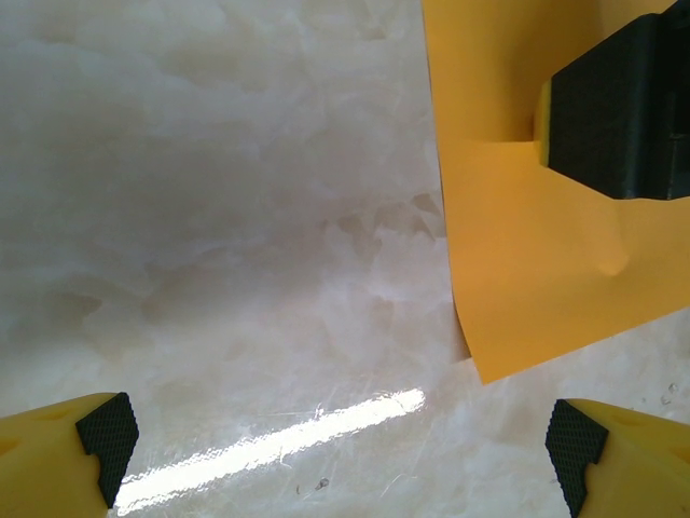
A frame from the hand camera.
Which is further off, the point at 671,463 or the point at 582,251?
The point at 582,251.
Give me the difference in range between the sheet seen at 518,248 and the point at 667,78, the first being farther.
Roughly 6.5 cm.
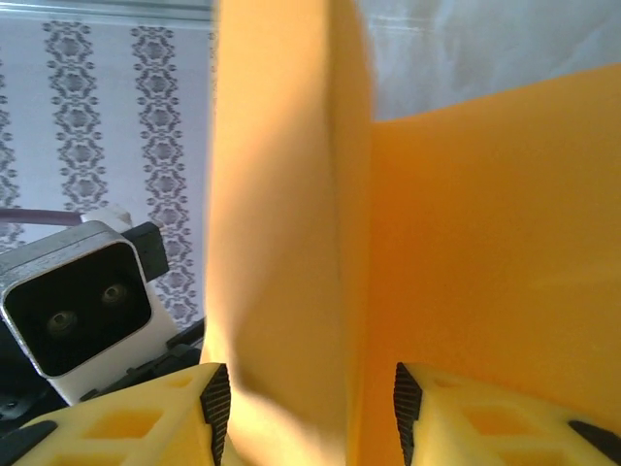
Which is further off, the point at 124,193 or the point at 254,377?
The point at 124,193.
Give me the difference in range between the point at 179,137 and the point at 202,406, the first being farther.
Roughly 62.6 cm.
